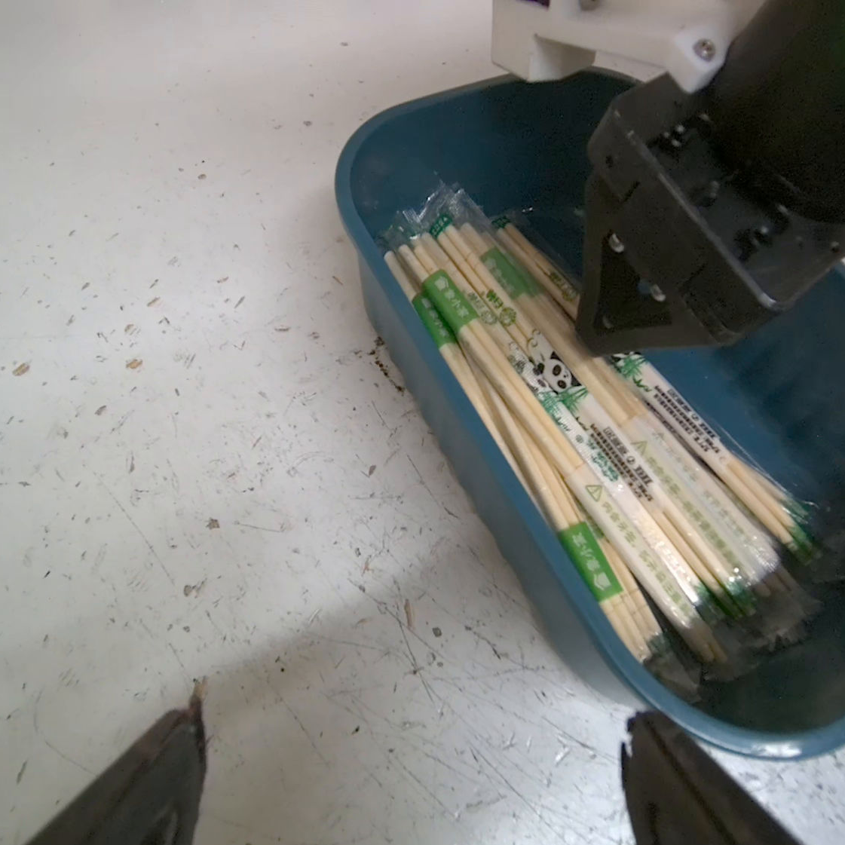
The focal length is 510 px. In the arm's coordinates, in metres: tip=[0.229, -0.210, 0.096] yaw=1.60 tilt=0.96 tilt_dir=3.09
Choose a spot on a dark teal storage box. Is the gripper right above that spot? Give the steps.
Dark teal storage box: pixel (828, 393)
Where the gripper would land: (390, 735)
Offset right in the picture: about 0.181 m
Offset up in the picture: about 0.119 m
Picture right, in the arm's axes = (cos(yaw), sin(yaw)) = (cos(1.60), sin(1.60)) = (-0.029, 1.000)
Picture up, in the arm's axes = (-sin(yaw), cos(yaw)) = (-1.000, -0.029)
Move = offset right * picture right + offset up * picture up = 0.181 * (-0.029, 1.000) + 0.119 * (-1.000, -0.029) = (-0.124, 0.178) m
Goal = tip + move = (0.229, -0.210) + (-0.124, 0.178) = (0.105, -0.032) m
Length of the move = sqrt((-0.124)^2 + 0.178^2) = 0.217 m
Lined up (within 0.02 m)? 0.217 >= 0.02, so no
